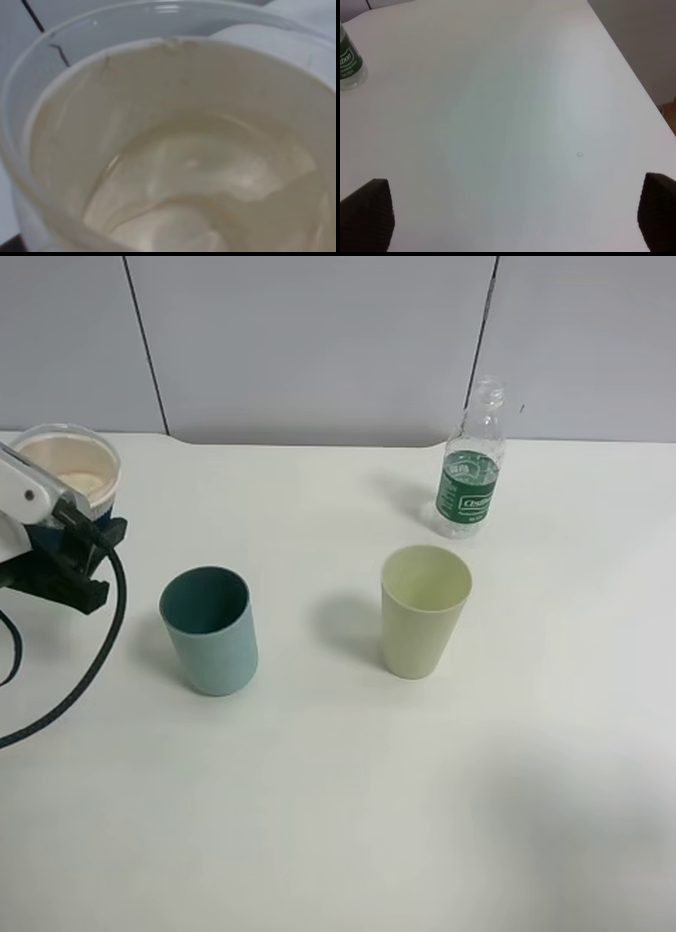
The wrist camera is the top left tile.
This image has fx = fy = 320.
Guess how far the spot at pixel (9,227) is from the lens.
It's about 24.3 cm away.

